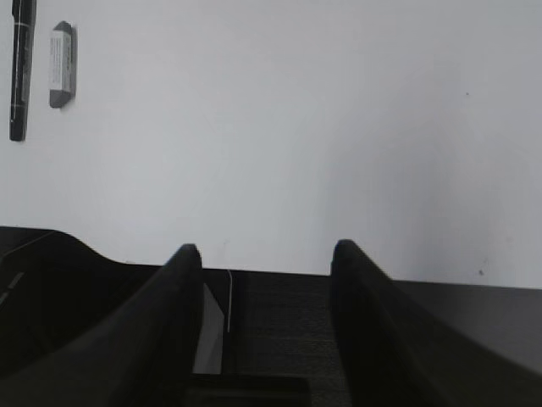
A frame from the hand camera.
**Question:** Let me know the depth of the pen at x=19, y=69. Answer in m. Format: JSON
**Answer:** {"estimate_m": 0.318}

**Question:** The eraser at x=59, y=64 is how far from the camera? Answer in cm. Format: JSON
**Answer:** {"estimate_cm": 31.2}

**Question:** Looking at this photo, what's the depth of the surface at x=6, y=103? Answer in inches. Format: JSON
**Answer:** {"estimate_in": 12.9}

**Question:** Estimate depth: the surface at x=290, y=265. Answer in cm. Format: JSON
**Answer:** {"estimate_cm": 34.2}

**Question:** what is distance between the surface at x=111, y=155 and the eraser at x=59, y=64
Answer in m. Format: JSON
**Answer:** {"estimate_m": 0.076}

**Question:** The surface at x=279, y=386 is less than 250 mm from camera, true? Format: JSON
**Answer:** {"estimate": false}

